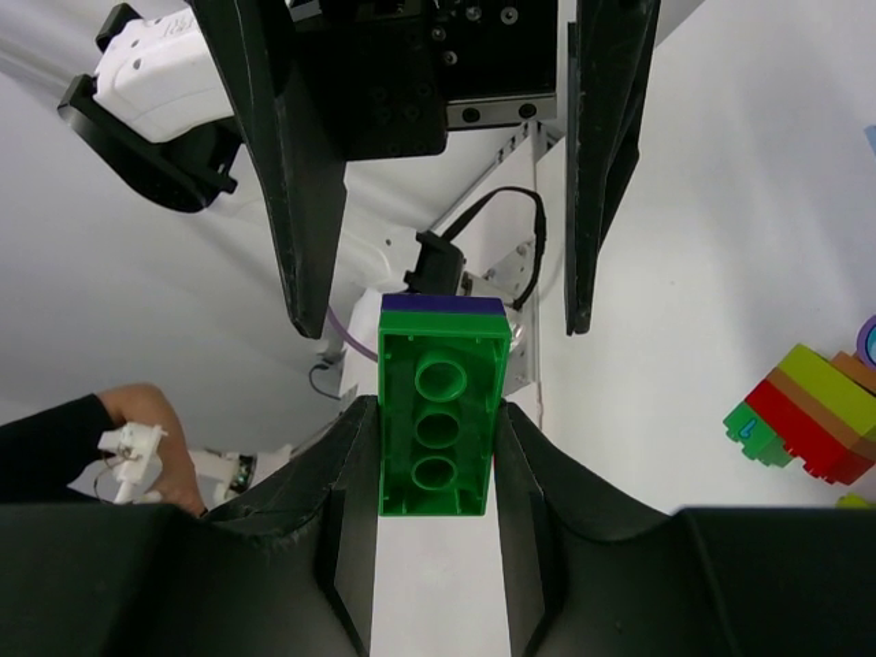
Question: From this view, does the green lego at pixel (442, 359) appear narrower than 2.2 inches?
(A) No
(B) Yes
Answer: B

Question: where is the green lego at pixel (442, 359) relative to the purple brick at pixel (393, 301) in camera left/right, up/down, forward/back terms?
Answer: Right 0.5 inches, down 0.6 inches, back 0.4 inches.

